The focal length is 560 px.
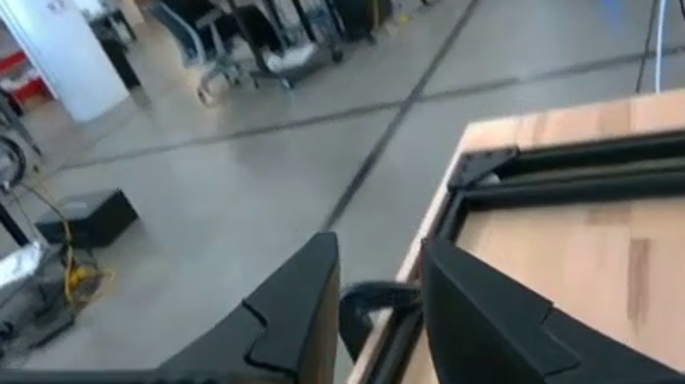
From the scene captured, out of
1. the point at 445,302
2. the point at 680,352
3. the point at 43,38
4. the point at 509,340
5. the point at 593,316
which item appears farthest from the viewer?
the point at 43,38

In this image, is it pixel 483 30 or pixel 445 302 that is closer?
pixel 445 302

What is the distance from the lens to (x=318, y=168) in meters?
2.80

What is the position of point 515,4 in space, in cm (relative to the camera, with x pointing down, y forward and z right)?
(-123.0, 358.5, 113.2)

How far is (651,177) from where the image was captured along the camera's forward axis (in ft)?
1.46

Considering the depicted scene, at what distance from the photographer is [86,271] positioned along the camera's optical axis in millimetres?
2830

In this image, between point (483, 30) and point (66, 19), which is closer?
point (483, 30)

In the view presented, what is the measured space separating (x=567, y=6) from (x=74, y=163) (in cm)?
393.1

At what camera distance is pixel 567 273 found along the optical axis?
1.384 ft

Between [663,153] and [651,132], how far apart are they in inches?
1.07

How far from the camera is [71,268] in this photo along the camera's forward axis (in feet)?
9.35

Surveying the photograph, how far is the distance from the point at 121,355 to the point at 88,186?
223.4 cm

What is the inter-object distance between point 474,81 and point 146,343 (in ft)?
6.58

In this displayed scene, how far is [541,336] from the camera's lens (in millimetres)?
68

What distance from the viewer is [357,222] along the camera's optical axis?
2.25 m

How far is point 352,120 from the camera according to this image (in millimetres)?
3122

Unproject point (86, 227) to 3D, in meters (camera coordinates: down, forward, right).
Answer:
(0.191, 3.017, -1.401)

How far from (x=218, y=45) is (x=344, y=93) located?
4.852 ft

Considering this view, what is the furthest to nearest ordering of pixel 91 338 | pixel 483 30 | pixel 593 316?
1. pixel 483 30
2. pixel 91 338
3. pixel 593 316

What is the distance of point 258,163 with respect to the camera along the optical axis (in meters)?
3.15

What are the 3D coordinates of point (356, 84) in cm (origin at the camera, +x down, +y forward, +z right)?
(-69.6, 357.1, 8.8)

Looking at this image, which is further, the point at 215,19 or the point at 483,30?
the point at 215,19

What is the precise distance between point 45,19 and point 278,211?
3952 millimetres
